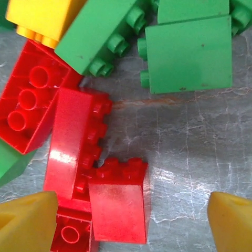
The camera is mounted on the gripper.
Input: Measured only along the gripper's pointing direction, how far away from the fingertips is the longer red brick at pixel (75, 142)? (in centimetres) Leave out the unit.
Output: 2.9
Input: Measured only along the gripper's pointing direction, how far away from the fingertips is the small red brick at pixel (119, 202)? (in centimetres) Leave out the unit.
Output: 1.6
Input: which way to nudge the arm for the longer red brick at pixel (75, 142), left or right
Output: left
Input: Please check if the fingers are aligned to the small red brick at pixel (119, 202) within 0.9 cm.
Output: no
